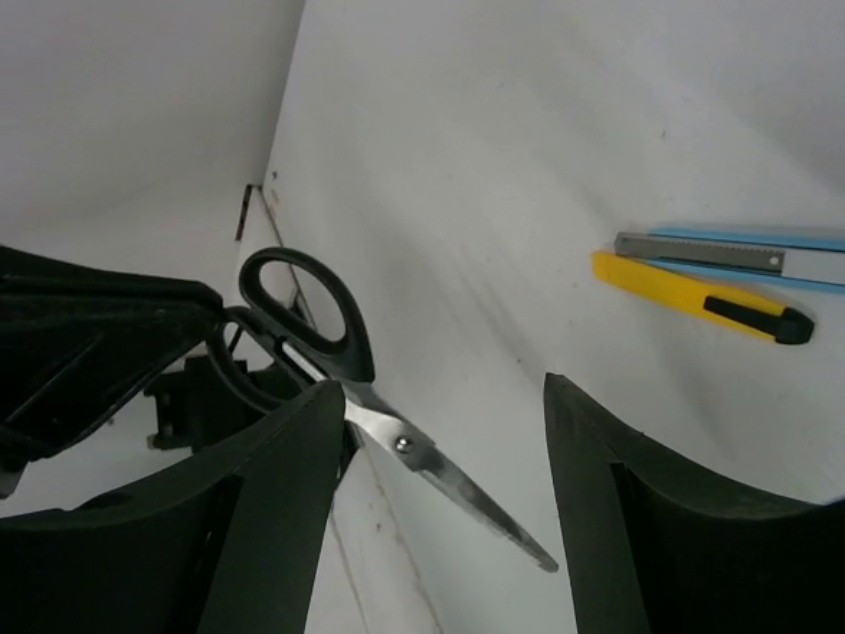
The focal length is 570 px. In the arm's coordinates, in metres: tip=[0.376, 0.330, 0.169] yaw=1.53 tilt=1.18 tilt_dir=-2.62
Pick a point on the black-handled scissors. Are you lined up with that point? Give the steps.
Black-handled scissors: pixel (311, 358)
Spot straight below the gripper: (722, 363)
Gap right in the picture: about -0.077 m
Gap up in the picture: about 0.006 m
Picture right, in the arm's axes = (cos(yaw), sin(yaw)) = (cos(1.53), sin(1.53)) = (0.041, 0.999)
Picture up, in the arm's axes = (-sin(yaw), cos(yaw)) = (-0.999, 0.041)
Move = gap right * picture right + gap up * picture up = -0.077 * (0.041, 0.999) + 0.006 * (-0.999, 0.041) = (-0.009, -0.077) m
Target = tip + move = (0.376, 0.330) + (-0.009, -0.077) = (0.367, 0.253) m
Distance to move = sqrt((-0.009)^2 + (-0.077)^2) = 0.078 m
Lined up (within 0.02 m)? 0.078 >= 0.02, so no
